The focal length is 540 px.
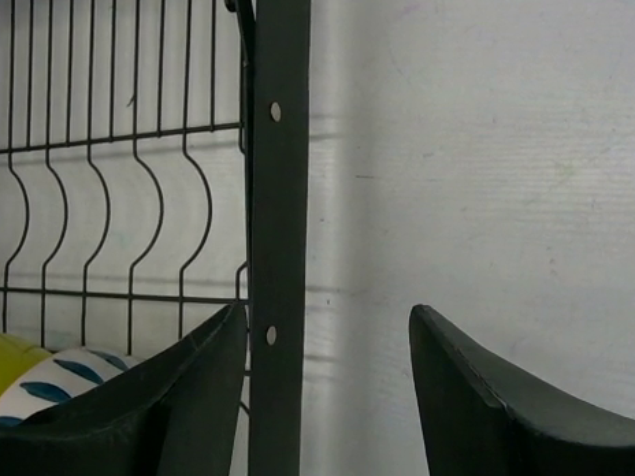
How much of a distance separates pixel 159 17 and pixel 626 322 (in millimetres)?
307

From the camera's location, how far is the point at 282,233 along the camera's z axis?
250mm

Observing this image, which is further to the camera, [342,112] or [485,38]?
[342,112]

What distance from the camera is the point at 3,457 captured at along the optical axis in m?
0.044

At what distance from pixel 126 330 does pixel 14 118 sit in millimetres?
178

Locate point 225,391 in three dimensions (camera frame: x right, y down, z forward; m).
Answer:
(-0.020, 0.034, 0.117)

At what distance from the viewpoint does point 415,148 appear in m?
0.269

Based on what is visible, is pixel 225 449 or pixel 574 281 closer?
pixel 225 449

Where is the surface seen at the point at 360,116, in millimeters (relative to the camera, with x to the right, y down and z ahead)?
(23, -63, 282)

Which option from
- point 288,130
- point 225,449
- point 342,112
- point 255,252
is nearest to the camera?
point 225,449

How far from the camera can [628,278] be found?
0.227 meters

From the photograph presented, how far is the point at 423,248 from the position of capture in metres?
0.266

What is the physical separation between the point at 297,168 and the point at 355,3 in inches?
3.84

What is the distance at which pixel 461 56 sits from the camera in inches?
10.25

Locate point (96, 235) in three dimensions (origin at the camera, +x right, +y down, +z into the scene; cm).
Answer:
(-14.4, -0.1, 35.3)

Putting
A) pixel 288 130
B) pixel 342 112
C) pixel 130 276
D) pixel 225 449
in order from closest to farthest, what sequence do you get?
pixel 225 449
pixel 288 130
pixel 342 112
pixel 130 276

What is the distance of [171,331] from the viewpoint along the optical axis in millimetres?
326

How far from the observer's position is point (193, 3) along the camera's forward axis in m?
0.323

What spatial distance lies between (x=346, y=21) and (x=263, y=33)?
0.235 feet

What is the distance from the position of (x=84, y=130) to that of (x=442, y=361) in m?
0.325

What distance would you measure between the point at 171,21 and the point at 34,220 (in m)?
0.168

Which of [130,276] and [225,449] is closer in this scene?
[225,449]

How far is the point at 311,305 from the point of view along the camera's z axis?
0.291 meters
